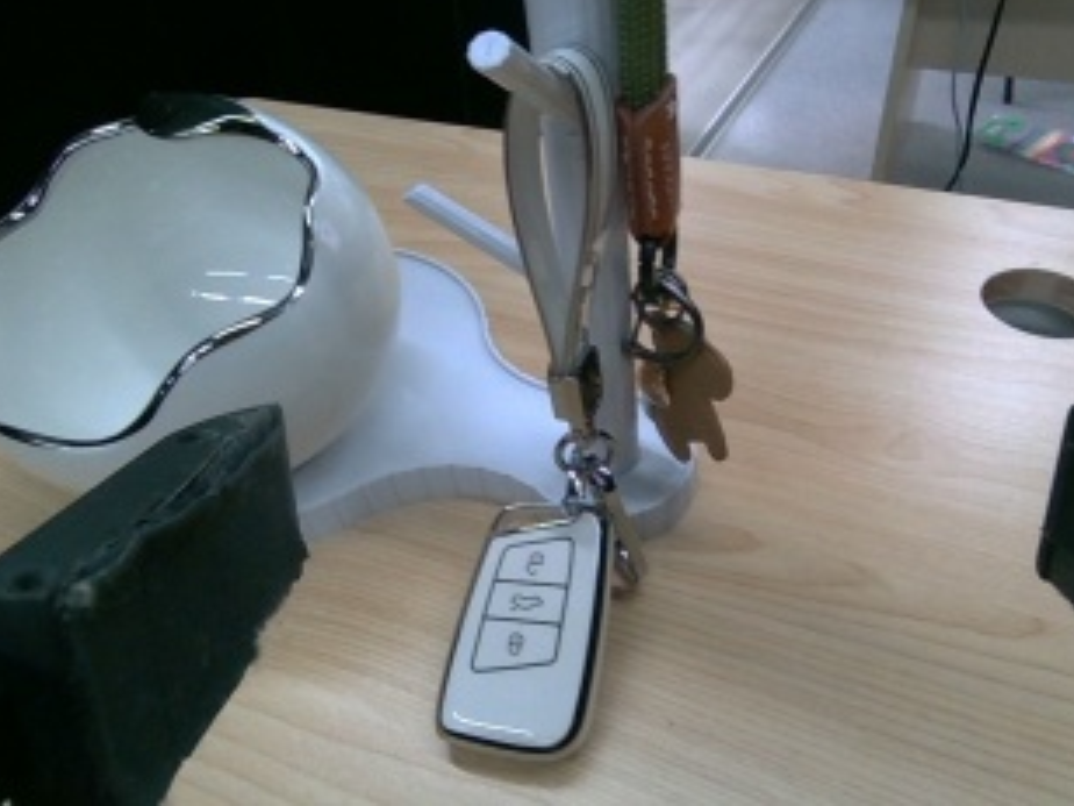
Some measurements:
Q: longest dimension the key fob
Options: 6.5 centimetres | 14.2 centimetres
A: 6.5 centimetres
Q: Depth of the key fob from the viewer?
Options: 19.7 centimetres | 9.4 centimetres
A: 19.7 centimetres
Q: need width of the key fob
Options: 2.3 centimetres | 3.9 centimetres | 6.6 centimetres
A: 3.9 centimetres
